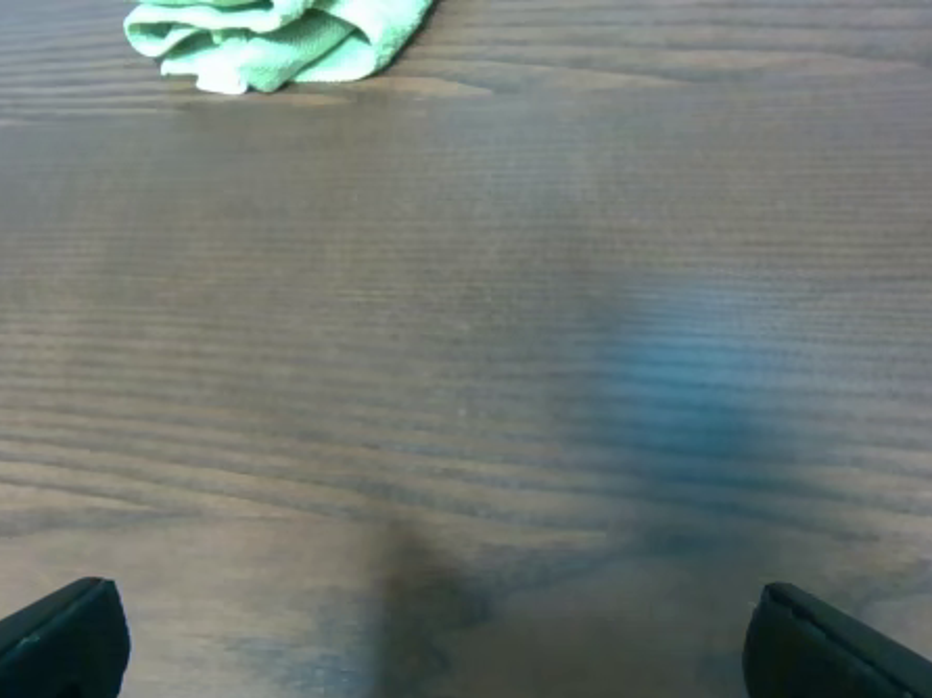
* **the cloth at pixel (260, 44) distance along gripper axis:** 9.5 inches
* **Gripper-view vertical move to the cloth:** Up
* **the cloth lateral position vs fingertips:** Left by 2.8 inches
